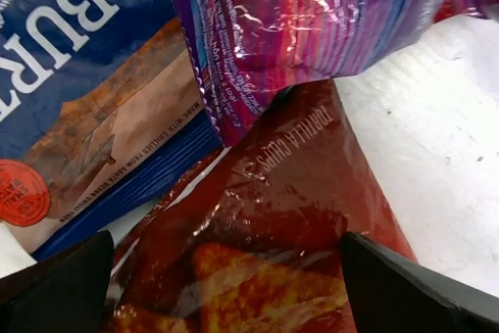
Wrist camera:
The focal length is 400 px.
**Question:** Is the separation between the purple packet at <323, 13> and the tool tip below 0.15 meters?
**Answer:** yes

